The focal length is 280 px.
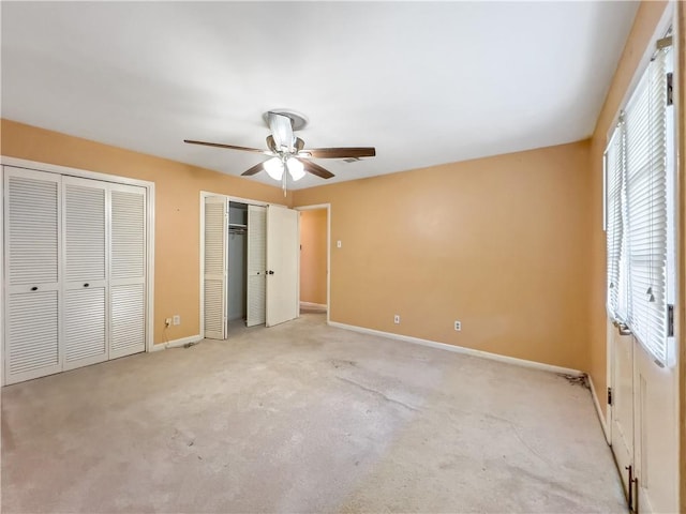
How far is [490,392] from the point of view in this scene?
251 centimetres

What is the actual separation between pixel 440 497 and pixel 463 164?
3.26 metres

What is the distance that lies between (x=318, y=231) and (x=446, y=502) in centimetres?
514

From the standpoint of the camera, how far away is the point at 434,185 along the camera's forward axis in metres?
3.70

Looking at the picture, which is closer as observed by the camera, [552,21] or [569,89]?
[552,21]

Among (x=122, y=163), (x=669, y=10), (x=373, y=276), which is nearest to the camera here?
(x=669, y=10)

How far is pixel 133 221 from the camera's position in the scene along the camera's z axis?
3312mm

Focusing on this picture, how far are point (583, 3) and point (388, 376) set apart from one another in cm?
288

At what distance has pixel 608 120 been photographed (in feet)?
6.49

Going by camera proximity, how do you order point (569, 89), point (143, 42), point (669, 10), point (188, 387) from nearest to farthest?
point (669, 10), point (143, 42), point (569, 89), point (188, 387)

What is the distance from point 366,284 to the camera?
4.34m

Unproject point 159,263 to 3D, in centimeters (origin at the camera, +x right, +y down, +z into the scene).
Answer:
(-228, 9, 353)

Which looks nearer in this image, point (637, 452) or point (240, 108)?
point (637, 452)

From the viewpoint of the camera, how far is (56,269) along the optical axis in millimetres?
2803

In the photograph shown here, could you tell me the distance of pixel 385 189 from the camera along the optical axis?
4.13 meters

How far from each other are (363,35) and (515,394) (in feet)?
9.49

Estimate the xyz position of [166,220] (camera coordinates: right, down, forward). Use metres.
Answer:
(-2.21, -0.46, 3.57)

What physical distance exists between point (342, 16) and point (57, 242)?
331cm

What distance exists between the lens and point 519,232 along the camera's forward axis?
3141 millimetres

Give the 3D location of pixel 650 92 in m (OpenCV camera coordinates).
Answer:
(1.16, -0.62, 1.08)

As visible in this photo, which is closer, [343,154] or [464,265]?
[343,154]

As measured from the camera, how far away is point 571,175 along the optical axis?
286 centimetres

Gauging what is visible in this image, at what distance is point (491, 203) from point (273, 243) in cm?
317
